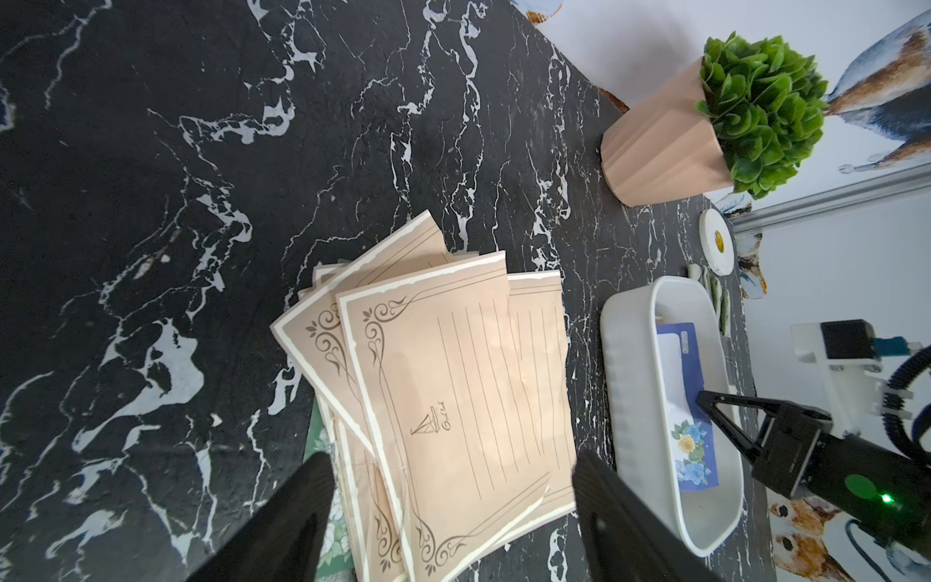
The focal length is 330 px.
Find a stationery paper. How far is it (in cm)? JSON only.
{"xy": [428, 324], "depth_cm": 21.4}
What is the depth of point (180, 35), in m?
0.18
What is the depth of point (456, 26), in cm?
31.0
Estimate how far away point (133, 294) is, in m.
0.15
